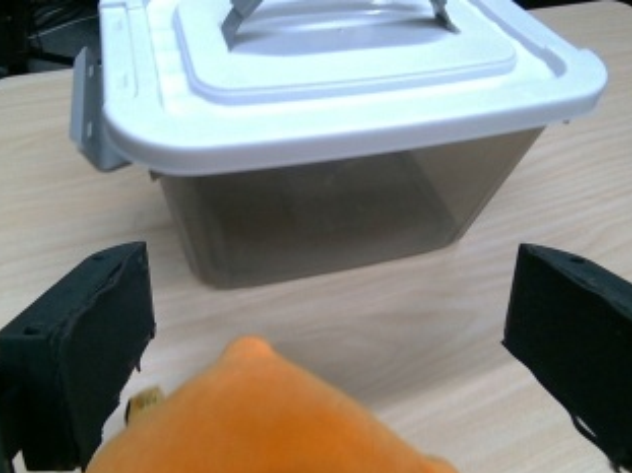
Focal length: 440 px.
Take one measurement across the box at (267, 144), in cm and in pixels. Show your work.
True size ≈ 22.8 cm
Endpoints: (78, 144), (531, 144)
Size in the image = 531 − 78 = 453 px
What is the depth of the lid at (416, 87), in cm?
19.3
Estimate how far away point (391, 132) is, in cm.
17.8
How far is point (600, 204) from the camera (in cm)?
35.2
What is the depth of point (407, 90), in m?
0.196
